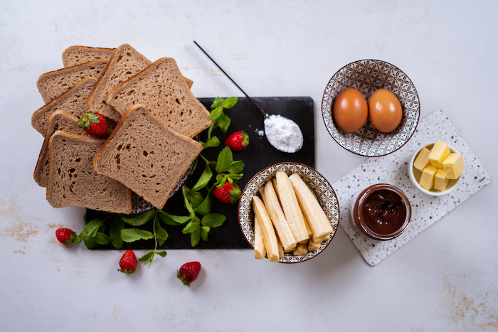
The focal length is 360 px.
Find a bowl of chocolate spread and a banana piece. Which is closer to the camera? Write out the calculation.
Bowl of chocolate spread: at (380, 212), depth ≈ 48.3 cm
Banana piece: at (277, 215), depth ≈ 43.0 cm
Compare the depths: 43.0 < 48.3
Closer: banana piece
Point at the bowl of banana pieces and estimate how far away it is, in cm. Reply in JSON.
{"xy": [288, 212], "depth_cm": 42.8}
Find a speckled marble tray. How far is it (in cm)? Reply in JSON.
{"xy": [400, 180], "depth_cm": 53.5}
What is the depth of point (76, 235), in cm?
54.3
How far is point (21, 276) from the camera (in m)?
0.553
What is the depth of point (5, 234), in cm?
55.3
